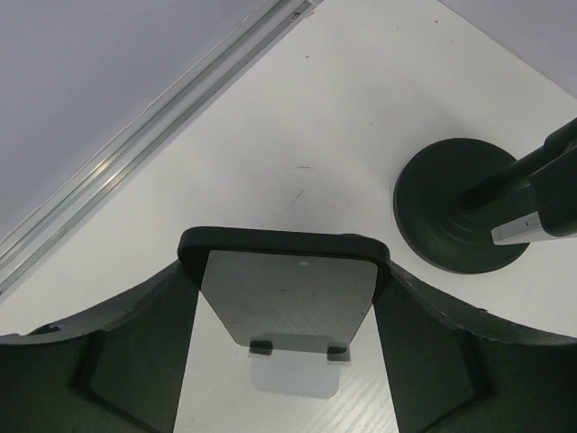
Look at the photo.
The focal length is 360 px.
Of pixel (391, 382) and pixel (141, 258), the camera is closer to pixel (391, 382).
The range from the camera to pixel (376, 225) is 29.1 centimetres.
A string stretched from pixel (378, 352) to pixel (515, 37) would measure 29.4 centimetres.
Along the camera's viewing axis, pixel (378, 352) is 27.0 centimetres out.
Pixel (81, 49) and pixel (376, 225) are 27.1 centimetres apart.
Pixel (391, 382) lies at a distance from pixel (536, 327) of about 21.5 centimetres.
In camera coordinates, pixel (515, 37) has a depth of 30.7 centimetres.
